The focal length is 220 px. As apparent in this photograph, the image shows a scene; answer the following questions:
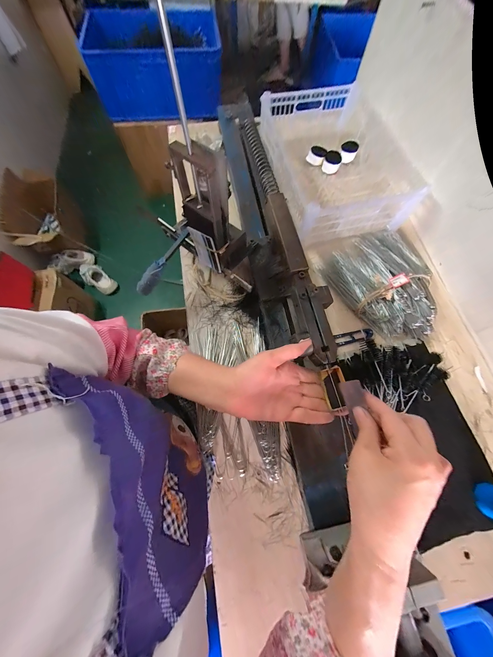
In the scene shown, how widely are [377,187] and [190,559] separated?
0.796 meters

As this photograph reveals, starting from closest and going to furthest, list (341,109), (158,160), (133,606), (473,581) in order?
(133,606) < (473,581) < (341,109) < (158,160)

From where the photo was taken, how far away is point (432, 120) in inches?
18.01

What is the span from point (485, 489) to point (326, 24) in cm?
205.4

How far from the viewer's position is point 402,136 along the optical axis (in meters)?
0.505

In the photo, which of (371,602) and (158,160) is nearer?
(371,602)

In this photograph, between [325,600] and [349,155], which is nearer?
[325,600]

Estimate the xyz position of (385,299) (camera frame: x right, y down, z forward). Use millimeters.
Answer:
(291, -61, 463)

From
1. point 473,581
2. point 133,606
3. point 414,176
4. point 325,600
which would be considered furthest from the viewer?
point 414,176

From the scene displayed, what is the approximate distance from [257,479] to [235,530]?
0.081m

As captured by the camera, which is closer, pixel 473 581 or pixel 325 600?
pixel 325 600

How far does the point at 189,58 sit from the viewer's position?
0.882 metres

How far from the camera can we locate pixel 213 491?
1.232 ft

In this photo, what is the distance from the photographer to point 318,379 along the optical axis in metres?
0.292

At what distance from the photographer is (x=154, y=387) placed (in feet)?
1.030

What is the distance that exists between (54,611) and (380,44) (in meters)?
0.972

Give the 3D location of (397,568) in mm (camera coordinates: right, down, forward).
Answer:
(115, 182, 167)

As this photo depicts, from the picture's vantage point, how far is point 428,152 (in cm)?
47.3

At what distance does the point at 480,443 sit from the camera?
16.02 inches

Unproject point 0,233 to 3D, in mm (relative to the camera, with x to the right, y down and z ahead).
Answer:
(-1247, -482, 1116)

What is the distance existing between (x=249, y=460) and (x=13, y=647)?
1.041 feet

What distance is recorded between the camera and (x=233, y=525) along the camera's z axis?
0.364 meters

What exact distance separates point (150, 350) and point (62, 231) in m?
1.275
